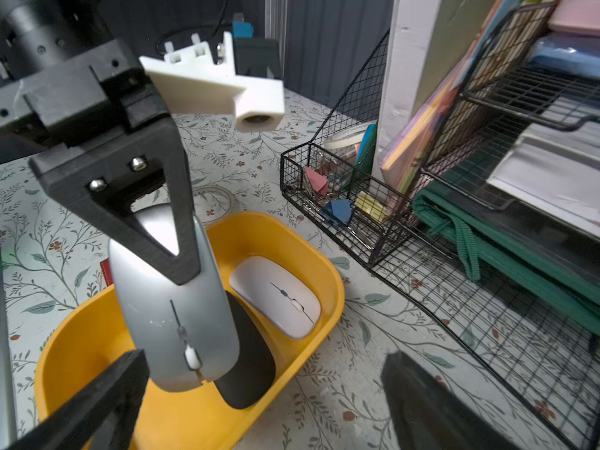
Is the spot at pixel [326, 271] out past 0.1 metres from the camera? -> yes
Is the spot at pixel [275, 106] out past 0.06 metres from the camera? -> yes
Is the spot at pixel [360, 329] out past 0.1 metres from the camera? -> yes
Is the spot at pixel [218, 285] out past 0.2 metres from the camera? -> no
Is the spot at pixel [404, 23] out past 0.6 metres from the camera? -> no
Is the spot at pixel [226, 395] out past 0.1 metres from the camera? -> yes
